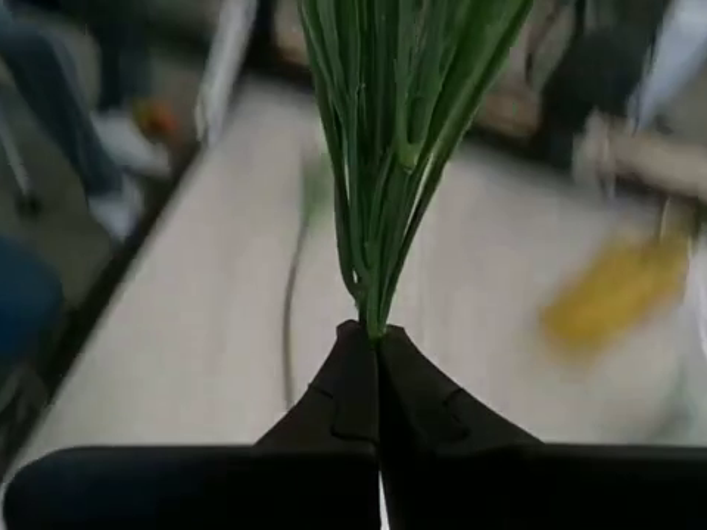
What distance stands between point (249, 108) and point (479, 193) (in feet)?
0.862

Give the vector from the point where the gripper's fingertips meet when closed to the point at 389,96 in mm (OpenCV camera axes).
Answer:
(3, -52, -16)

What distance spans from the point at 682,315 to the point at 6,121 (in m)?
1.670

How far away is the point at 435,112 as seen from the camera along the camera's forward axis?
0.313 ft

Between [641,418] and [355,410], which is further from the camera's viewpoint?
[641,418]

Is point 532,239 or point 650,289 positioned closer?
point 650,289

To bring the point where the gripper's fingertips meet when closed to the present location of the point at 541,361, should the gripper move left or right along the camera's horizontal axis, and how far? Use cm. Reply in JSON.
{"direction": "right", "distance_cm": 15.0}

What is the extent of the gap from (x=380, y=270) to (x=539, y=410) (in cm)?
31.7

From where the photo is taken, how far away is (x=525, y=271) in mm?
461

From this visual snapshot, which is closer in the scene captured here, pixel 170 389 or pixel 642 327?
pixel 170 389

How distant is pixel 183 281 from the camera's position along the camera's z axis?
34.7cm

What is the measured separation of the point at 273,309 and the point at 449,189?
9.86 inches

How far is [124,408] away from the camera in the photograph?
27.8cm

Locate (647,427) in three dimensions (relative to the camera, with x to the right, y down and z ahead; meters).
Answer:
(0.233, 0.130, 0.387)

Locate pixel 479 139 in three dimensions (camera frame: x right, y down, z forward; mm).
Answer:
(146, -147, 561)

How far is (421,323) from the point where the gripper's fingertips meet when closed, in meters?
0.285

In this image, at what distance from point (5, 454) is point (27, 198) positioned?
133.4 centimetres

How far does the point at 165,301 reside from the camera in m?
0.333

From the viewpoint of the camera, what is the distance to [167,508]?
0.033 meters

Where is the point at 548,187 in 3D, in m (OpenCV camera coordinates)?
(0.225, -0.089, 0.560)

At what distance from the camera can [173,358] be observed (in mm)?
308

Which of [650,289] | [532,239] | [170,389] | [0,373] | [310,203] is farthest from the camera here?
[532,239]

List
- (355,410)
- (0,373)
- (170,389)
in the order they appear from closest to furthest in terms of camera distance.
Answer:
(355,410) < (0,373) < (170,389)

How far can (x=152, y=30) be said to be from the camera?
0.528 meters

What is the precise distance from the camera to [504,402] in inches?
14.31

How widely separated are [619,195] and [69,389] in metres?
0.605

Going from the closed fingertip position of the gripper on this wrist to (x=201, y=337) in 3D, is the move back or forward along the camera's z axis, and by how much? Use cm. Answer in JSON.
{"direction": "forward", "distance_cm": 21.4}
